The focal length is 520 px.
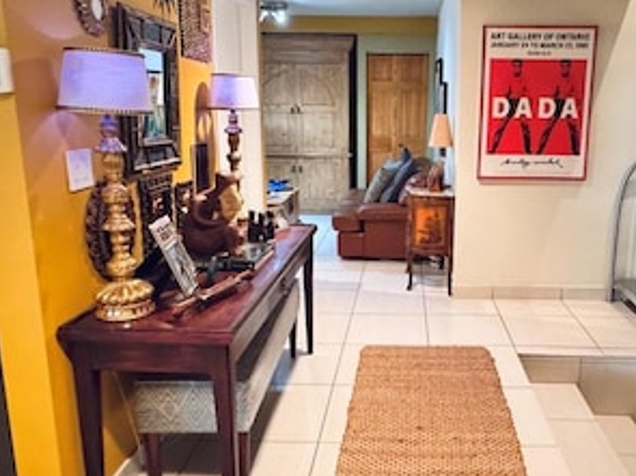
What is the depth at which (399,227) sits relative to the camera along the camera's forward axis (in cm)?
472

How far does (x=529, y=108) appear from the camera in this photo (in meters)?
3.48

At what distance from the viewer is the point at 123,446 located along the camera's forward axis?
2.16m

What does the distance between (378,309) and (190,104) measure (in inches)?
74.7

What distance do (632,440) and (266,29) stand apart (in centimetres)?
602

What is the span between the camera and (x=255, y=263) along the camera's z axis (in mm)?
2188

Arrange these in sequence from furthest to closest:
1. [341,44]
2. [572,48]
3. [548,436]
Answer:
[341,44]
[572,48]
[548,436]

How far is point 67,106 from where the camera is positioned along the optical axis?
5.36 ft

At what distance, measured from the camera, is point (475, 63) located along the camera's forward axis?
3.52 meters

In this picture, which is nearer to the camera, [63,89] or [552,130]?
[63,89]

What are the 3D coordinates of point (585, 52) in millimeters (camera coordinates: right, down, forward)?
(1889, -1302, 3323)

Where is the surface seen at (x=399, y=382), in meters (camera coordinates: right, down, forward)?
(0.46, 0.74, 2.69)

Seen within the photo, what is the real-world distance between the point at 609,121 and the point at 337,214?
8.32 ft

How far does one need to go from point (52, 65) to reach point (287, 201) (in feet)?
11.8

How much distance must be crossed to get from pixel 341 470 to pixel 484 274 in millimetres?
2166

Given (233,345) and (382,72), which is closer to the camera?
(233,345)

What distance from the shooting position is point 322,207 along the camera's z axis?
710cm

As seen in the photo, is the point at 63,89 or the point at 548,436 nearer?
the point at 63,89

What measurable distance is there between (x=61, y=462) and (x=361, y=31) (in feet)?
19.3

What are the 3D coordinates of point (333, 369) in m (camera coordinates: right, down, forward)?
(0.12, 0.71, 2.89)

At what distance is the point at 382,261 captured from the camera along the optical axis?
4.89m

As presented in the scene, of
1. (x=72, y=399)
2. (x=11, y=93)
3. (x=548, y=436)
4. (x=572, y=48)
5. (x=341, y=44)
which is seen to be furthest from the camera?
(x=341, y=44)

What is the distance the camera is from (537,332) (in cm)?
312
